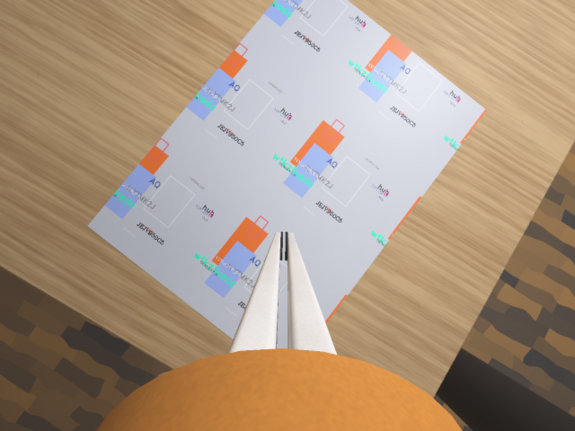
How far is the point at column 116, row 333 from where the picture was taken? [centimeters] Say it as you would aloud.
Twenty-eight centimetres
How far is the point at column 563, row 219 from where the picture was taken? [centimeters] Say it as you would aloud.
Ninety-nine centimetres
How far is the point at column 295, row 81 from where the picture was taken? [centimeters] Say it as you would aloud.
Thirty centimetres
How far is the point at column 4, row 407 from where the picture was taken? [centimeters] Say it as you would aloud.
Eighty-nine centimetres
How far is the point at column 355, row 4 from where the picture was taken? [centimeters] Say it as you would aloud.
Thirty-one centimetres
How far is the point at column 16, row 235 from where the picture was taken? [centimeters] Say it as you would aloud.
Twenty-eight centimetres
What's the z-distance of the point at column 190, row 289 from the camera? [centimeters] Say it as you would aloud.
Twenty-nine centimetres
